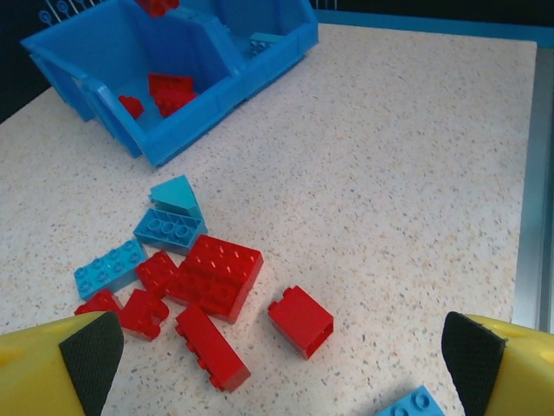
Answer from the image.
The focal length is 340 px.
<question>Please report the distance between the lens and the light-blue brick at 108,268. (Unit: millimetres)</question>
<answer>Looking through the camera, the light-blue brick at 108,268 is about 309 millimetres away.</answer>
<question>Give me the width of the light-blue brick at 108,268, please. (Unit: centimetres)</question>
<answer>The breadth of the light-blue brick at 108,268 is about 3.4 centimetres.</answer>
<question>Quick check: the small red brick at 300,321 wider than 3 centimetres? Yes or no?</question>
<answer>yes</answer>
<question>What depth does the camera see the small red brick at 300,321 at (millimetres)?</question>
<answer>The small red brick at 300,321 appears at a camera distance of 245 millimetres.</answer>
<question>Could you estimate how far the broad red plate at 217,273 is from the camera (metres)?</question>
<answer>In camera coordinates, the broad red plate at 217,273 has a depth of 0.289 metres.</answer>
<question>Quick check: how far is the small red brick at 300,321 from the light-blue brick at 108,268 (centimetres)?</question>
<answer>The estimated distance from the light-blue brick at 108,268 to the small red brick at 300,321 is 18.6 centimetres.</answer>
